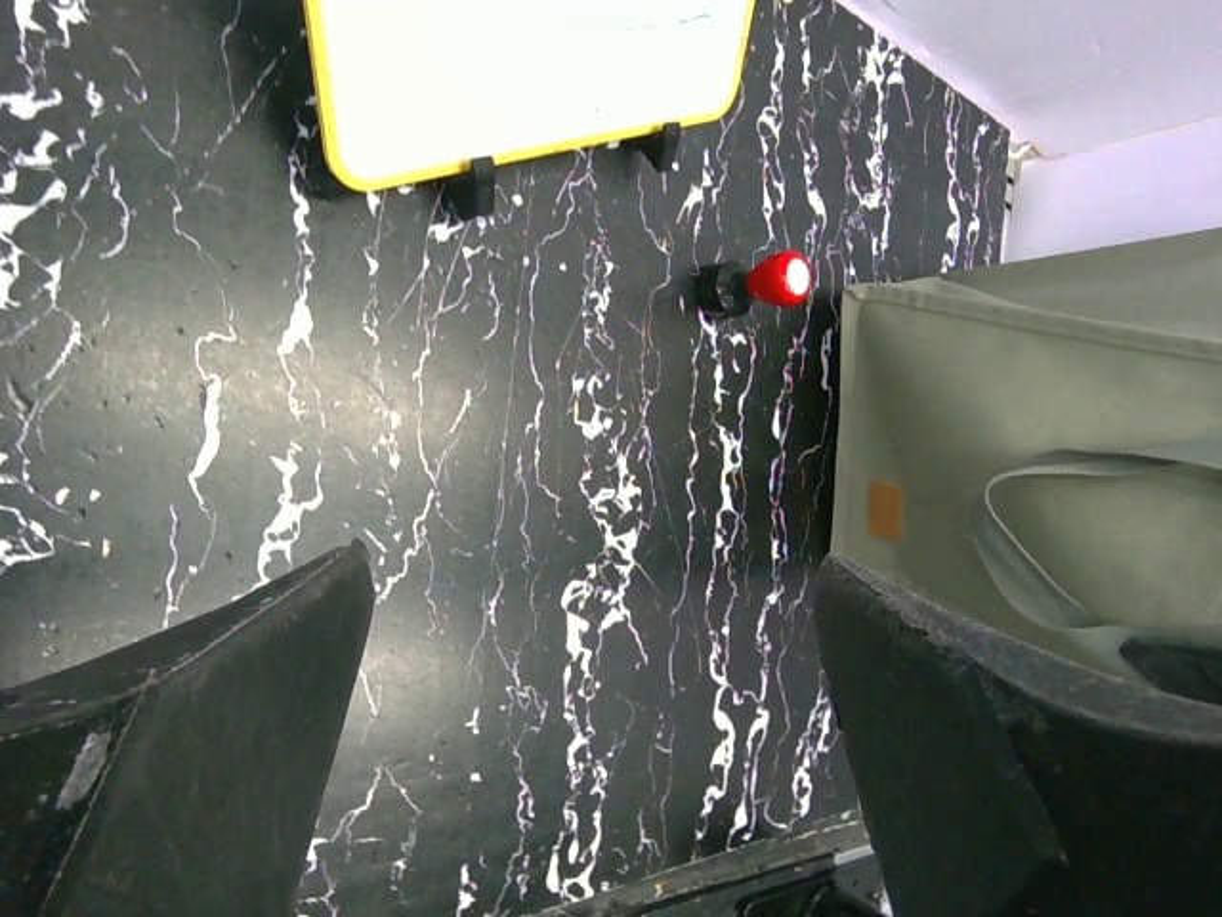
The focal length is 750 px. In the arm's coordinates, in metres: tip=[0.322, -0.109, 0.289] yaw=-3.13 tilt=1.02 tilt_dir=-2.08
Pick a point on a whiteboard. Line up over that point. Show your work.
Whiteboard: pixel (526, 79)
Where the gripper would land: (245, 485)
Offset right in the picture ≈ 0.127 m
Offset up in the picture ≈ 0.212 m
Picture right, in the arm's axes = (cos(yaw), sin(yaw)) = (cos(-3.13), sin(-3.13)) = (-1.000, -0.012)
Picture up, in the arm's axes = (-sin(yaw), cos(yaw)) = (0.012, -1.000)
Move = offset right × picture right + offset up × picture up = 0.127 × (-1.000, -0.012) + 0.212 × (0.012, -1.000) = (-0.124, -0.214) m
New position = tip + move = (0.322, -0.109) + (-0.124, -0.214) = (0.198, -0.323) m
Length of the move = √((-0.124)² + (-0.214)²) = 0.247 m
Lined up before the move (within 0.02 m)? 0.247 ≥ 0.02, so no
